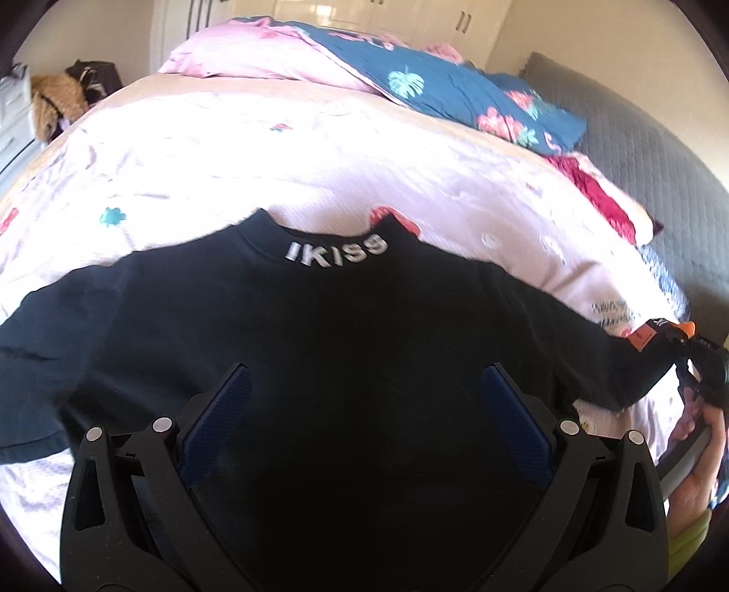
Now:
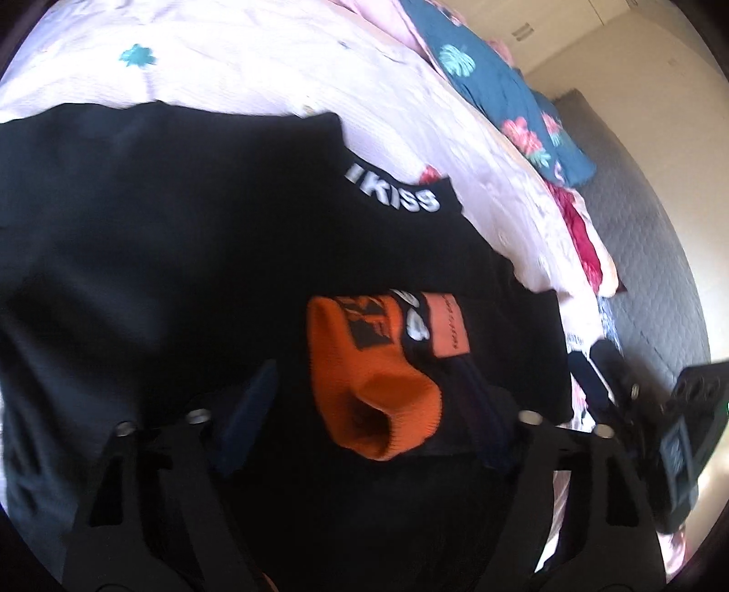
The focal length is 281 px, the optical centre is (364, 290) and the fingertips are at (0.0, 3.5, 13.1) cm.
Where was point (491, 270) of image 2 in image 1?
[471, 281]
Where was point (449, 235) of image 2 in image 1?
[408, 267]
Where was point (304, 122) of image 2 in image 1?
[239, 227]
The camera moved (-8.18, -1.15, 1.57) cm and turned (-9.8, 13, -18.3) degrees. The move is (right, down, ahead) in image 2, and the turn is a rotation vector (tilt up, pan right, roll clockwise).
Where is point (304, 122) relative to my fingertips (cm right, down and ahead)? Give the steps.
Match in image 1: (239, 227)
Lens distortion: large, but it mostly cancels out here
With the camera's turn undone = (239, 227) rotated by (9.8, -13, 18.3) degrees = (182, 105)
Parallax in x = 182 − 304 = -122 px
Pixels from centre = 182 − 364 = -182 px
Depth = (focal length × move right − pixels from centre × move ahead) ÷ parallax = (281 × (-8.18) − (-182) × 1.57) ÷ (-122) = (-2298.58 − (-285.74)) ÷ (-122) = -2012.84 ÷ (-122) = 16.5 cm
Right of the camera ≈ -4.1 cm
Down from the camera ≈ -11.5 cm
Offset = (right, down, depth) − fingertips = (-4.1, -11.5, 16.5) − (0.0, 3.5, 13.1) = (-4.1, -15.0, 3.4) cm
Between the fingers? no
